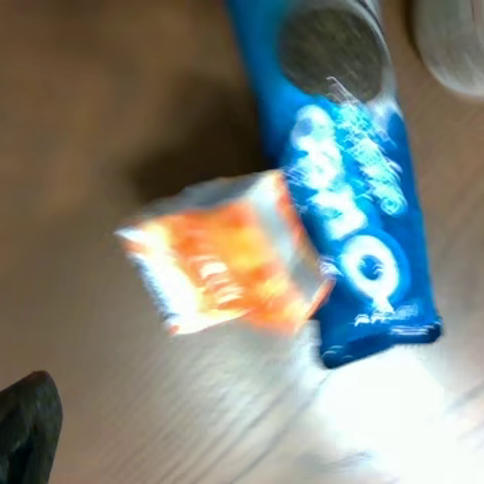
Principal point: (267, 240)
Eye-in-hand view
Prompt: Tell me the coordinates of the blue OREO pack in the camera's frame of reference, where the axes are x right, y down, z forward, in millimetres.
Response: (17, -76, 168)

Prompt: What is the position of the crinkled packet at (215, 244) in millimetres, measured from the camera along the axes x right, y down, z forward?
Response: (-20, 1, 172)

